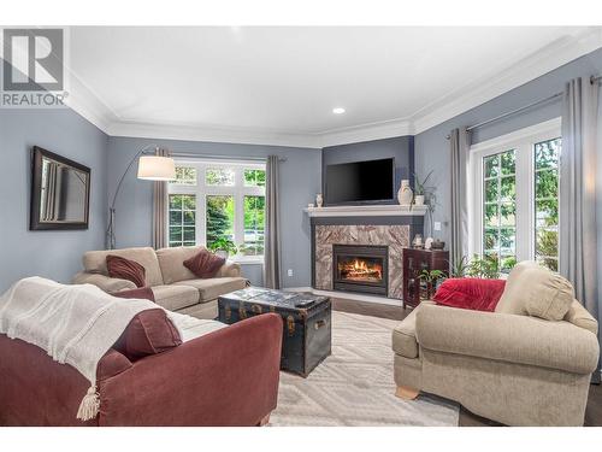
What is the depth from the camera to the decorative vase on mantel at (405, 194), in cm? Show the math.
Opposite edges: (405, 179), (405, 206)
Real size parallel to the image plane ≈ 37.6 cm
Size in pixels = 206 − 179 = 27 px
Focal length ≈ 330 px
Distance from the camera = focal length × real size ÷ size in pixels = 330 × 37.6 ÷ 27 = 459.6 cm
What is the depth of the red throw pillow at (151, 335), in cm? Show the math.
Opposite edges: (112, 347), (176, 326)
Real size parallel to the image plane ≈ 25.8 cm
Size in pixels = √((176 − 112)² + (347 − 326)²) = 67 px
Distance from the camera = focal length × real size ÷ size in pixels = 330 × 25.8 ÷ 67 = 127.1 cm
